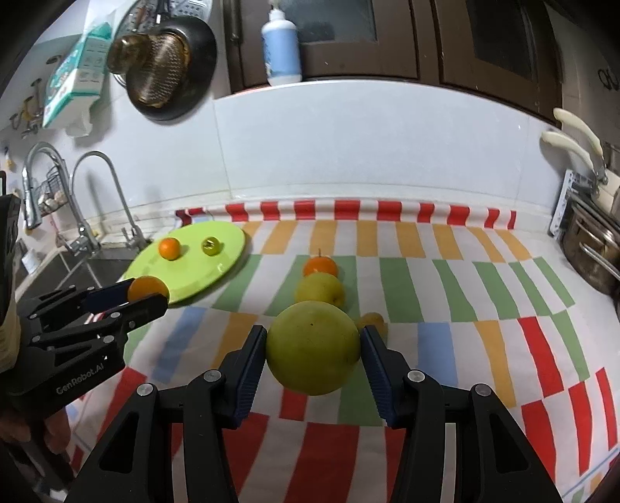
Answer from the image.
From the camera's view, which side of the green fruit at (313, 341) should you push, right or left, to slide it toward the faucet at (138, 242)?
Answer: right
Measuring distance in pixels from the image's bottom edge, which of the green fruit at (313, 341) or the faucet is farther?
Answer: the faucet
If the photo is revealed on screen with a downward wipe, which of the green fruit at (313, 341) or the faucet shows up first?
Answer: the faucet
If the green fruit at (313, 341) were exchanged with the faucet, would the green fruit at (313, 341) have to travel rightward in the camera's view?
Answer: no
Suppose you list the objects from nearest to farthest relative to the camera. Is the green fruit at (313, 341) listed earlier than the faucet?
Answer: yes
